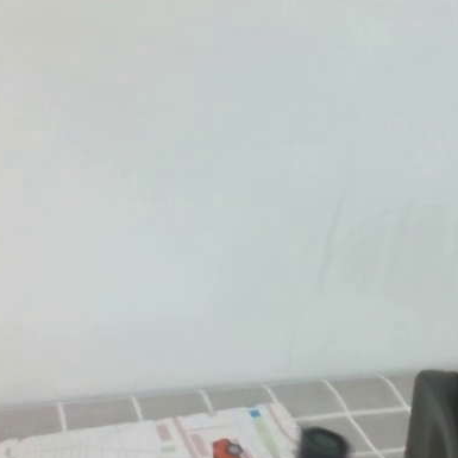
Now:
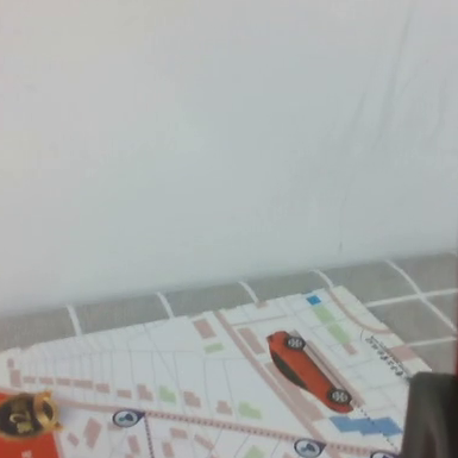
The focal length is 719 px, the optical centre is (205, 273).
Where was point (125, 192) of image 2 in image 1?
[110, 320]
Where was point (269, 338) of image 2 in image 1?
[214, 444]
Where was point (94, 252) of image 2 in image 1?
[82, 364]
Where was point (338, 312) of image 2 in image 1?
[275, 425]
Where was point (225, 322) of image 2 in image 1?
[181, 428]
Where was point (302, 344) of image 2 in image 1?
[239, 451]
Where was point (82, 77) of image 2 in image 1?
[84, 239]
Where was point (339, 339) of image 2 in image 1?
[271, 449]
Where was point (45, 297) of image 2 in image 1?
[40, 397]
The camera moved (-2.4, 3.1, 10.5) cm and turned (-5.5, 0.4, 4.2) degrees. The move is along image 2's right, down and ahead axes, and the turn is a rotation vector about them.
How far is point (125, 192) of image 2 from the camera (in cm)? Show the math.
Same point in image 1: (110, 320)
Lens distortion: small
Corrected for the turn = (110, 320) rotated by (5.5, -0.4, -4.2) degrees = (106, 258)
Disparity in y = 258 - 192 = 66 px
Pixels from centre = 258 - 273 = -15 px
Depth = (focal length × move down - pixels from centre × move ahead) / disparity = (719 × 3.1 - (-15) × 10.5) / 66 = (2228.9 - (-157.5)) / 66 = 2386.4 / 66 = 36.2 cm
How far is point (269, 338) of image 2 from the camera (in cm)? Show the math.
Same point in image 1: (214, 444)
Lens distortion: small
Corrected for the turn = (214, 444) rotated by (5.5, -0.4, -4.2) degrees = (219, 372)
Disparity in x = 219 - 269 = -50 px
Pixels from centre = 219 - 205 = 14 px
Depth = (focal length × move right - pixels from centre × move ahead) / disparity = (719 × (-2.4) - 14 × 10.5) / (-50) = (-1725.6 - 147) / (-50) = -1872.6 / (-50) = 37.5 cm
